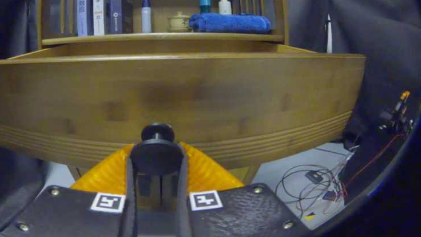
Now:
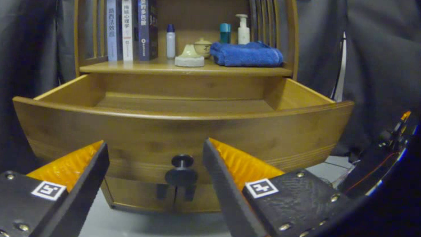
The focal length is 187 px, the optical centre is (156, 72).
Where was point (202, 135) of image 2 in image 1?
[185, 89]
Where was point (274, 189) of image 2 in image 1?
on the gripper
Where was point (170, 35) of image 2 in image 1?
[145, 10]
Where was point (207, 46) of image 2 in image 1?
[186, 20]
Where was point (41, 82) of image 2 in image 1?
hidden
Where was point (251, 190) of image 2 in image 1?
on the gripper
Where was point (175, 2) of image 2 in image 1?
out of view
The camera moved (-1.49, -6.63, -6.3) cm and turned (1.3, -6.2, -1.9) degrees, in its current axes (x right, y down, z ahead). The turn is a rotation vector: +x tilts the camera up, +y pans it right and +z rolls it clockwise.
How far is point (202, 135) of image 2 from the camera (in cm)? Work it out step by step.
In image 1: (185, 89)
Lens distortion: too large to triangulate
Depth by eye ≈ 19.9 cm
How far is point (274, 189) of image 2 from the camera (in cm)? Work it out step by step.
In image 1: it moves with the camera, so can't triangulate
Depth by eye ≈ 6.0 cm
